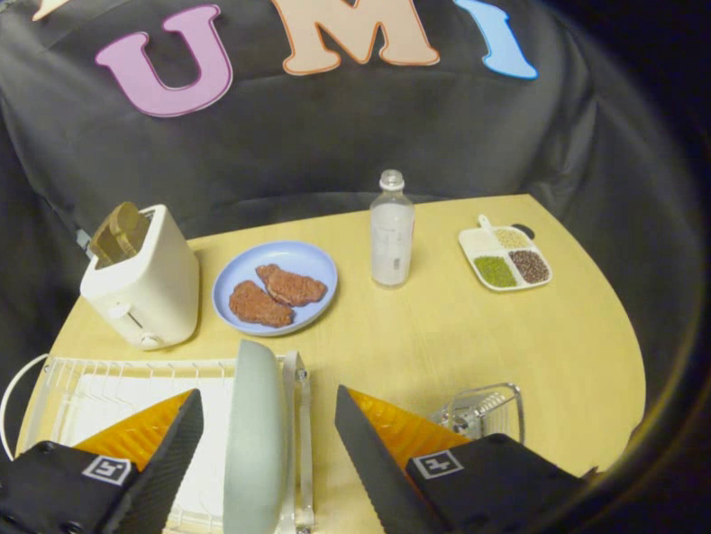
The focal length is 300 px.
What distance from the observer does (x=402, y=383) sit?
32.3cm

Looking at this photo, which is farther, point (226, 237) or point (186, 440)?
point (226, 237)

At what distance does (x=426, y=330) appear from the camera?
0.383m

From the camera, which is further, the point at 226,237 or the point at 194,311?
the point at 226,237

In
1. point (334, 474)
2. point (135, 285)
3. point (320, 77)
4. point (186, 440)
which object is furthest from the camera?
point (320, 77)

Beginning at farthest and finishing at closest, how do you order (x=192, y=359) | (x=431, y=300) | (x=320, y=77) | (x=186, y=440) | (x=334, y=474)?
(x=320, y=77) → (x=431, y=300) → (x=192, y=359) → (x=334, y=474) → (x=186, y=440)

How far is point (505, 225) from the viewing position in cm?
57.0

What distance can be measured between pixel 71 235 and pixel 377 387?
884 millimetres

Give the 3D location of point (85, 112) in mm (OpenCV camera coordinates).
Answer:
(-573, -440, 366)

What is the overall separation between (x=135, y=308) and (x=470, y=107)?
30.28 inches

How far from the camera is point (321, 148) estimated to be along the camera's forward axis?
610 millimetres

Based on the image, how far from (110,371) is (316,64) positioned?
0.742 m

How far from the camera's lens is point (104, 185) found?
52.6cm

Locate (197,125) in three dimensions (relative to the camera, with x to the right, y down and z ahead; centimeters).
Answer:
(-31.5, -36.3, 50.7)

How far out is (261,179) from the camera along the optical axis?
0.644 meters

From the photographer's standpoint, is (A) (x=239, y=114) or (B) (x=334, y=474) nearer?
(B) (x=334, y=474)

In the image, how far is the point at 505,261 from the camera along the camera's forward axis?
1.516 ft

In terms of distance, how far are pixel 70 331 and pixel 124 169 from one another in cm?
46.5

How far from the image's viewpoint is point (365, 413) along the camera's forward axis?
10.9 cm

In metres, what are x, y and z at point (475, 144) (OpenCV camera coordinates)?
(0.305, -0.323, 0.606)

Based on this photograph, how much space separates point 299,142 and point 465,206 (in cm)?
39.8

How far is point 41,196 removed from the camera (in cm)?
41.4

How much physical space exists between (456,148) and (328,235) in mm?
397
